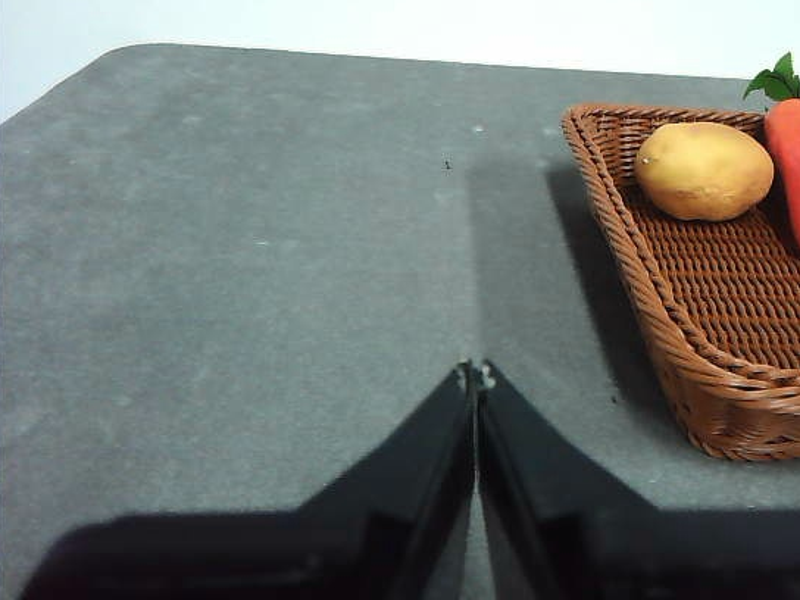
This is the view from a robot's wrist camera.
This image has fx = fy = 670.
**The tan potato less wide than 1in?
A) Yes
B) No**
B

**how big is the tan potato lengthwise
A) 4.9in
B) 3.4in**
B

